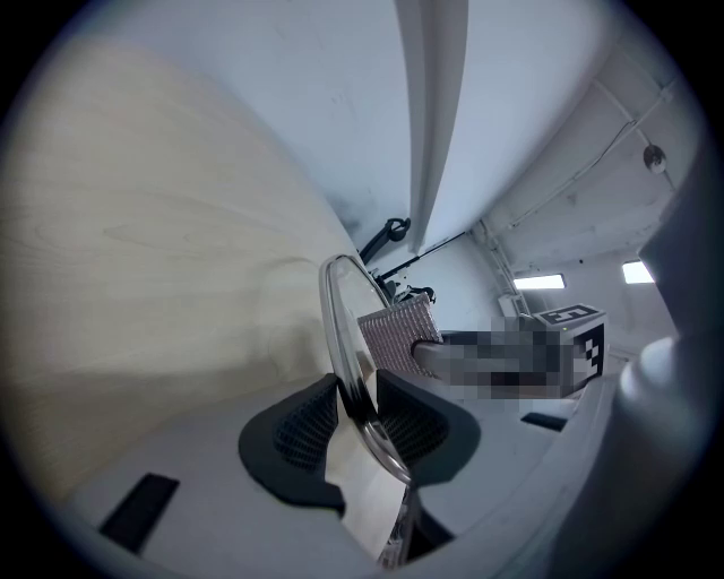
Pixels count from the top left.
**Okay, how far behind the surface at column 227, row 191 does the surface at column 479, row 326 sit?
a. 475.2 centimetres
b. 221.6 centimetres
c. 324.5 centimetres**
c.

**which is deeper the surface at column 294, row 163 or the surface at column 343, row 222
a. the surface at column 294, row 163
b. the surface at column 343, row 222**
b.

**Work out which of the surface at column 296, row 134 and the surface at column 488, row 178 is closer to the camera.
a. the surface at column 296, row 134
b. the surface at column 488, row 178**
a.

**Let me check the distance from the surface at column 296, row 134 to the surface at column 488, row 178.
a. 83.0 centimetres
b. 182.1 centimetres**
b.

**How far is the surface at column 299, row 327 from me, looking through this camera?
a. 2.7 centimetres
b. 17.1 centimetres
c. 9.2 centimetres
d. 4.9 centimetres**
b.

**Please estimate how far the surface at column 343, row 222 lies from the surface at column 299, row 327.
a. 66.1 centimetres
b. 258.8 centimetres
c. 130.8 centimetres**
c.

